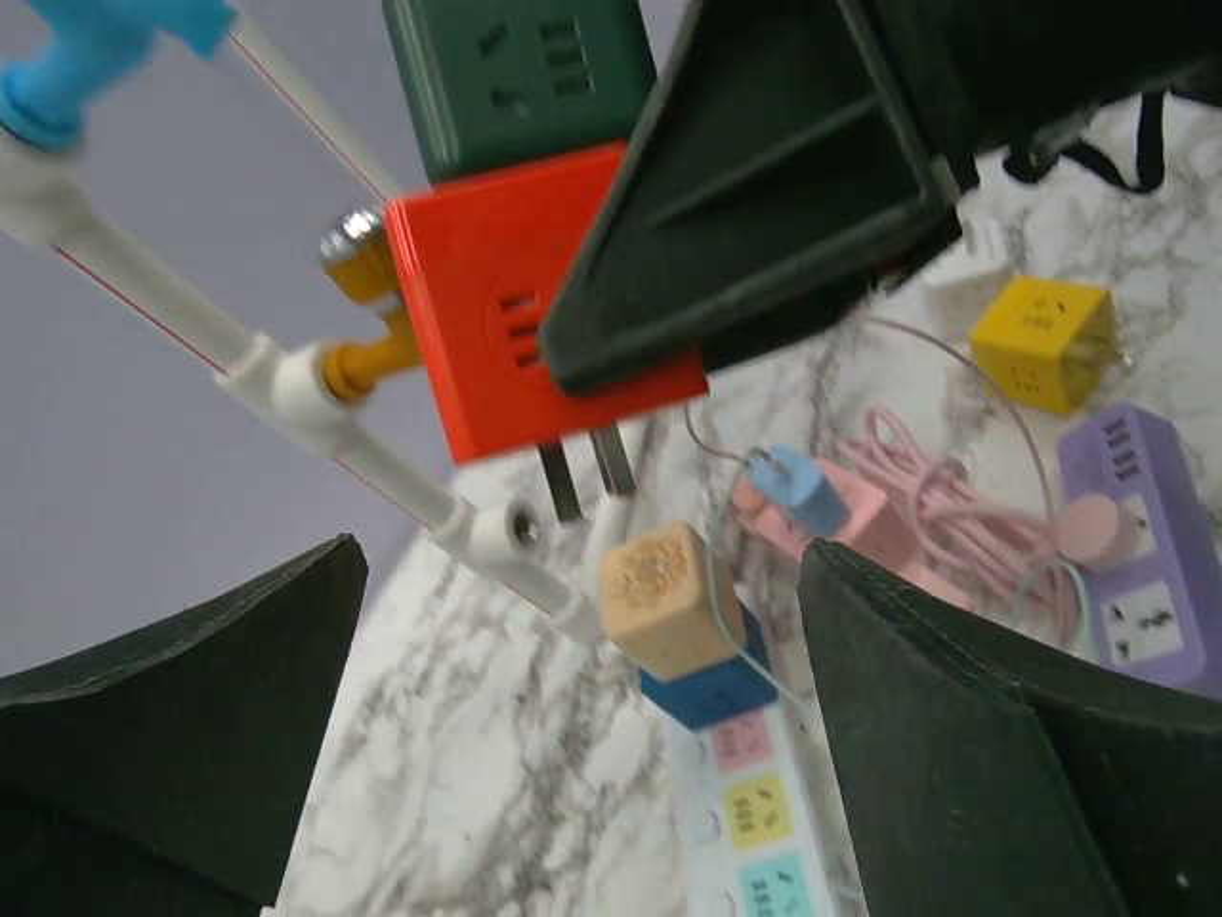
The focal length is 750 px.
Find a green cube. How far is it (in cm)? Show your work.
Pixel: (510, 81)
Endpoints: (404, 93), (646, 37)
Apparent size = √((646 - 404)² + (93 - 37)²) = 248 px
Real size ≈ 5.6 cm
Distance from the camera = focal length × real size / apparent size = 750 × 5.6 / 248 = 16.9 cm
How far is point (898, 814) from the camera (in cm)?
10.0
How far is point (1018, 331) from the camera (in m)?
0.457
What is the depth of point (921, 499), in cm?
44.4
